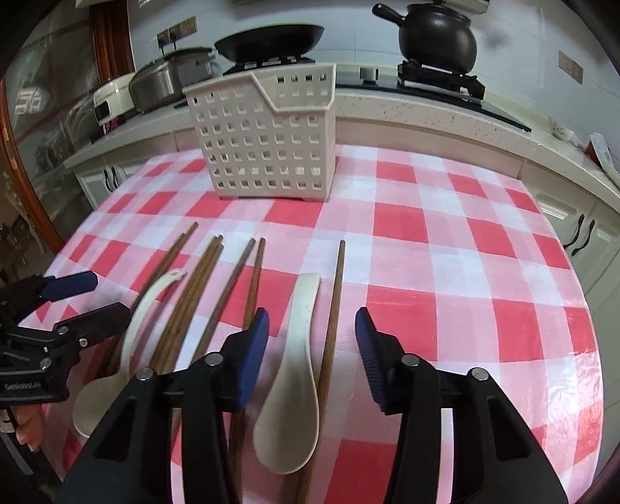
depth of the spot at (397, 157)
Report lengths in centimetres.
34.1 centimetres
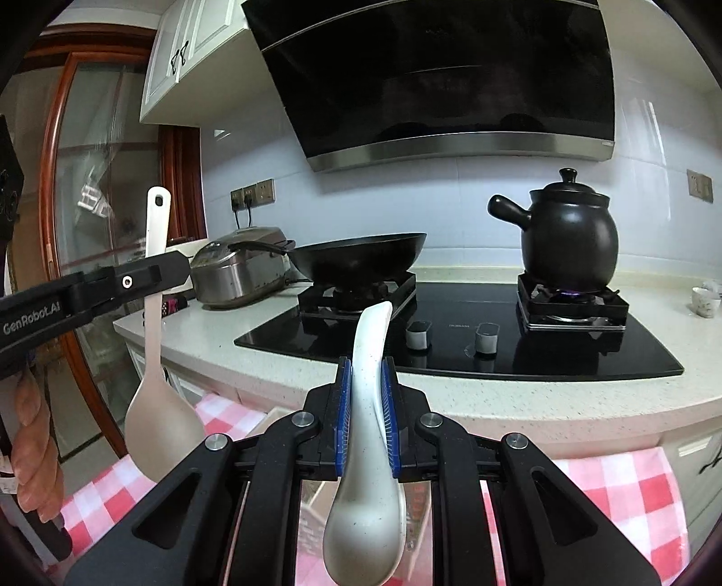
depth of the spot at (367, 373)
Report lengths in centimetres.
11.6 centimetres
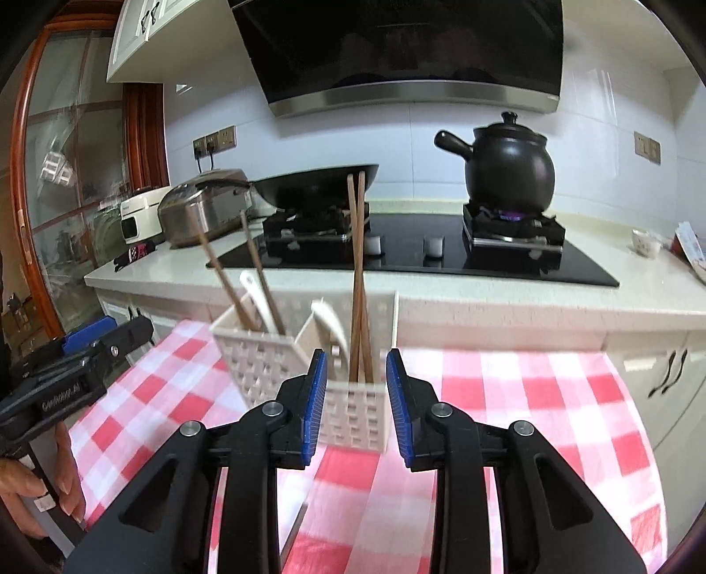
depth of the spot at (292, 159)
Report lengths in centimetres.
88.4 centimetres
